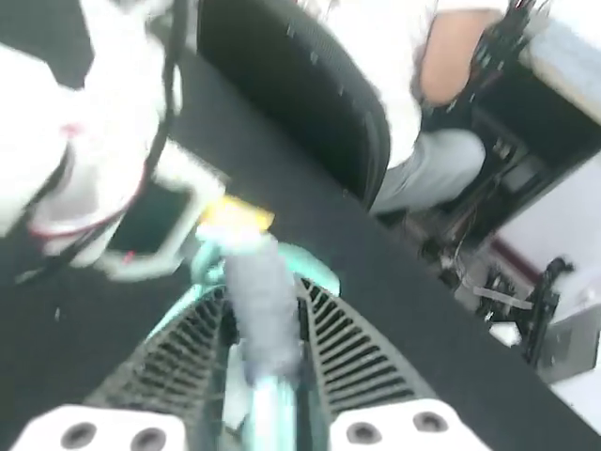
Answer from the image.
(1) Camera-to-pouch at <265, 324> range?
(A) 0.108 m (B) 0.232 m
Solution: (A)
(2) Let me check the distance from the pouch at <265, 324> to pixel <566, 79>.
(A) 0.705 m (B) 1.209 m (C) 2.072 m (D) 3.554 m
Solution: (B)
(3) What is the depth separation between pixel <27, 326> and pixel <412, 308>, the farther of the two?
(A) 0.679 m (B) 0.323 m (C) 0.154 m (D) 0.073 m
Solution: (C)
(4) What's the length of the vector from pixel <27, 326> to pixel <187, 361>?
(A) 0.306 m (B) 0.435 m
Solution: (A)
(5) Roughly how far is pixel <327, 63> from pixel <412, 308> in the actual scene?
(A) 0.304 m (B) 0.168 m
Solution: (A)
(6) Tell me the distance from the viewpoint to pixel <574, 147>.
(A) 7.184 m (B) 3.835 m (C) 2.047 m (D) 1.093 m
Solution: (D)
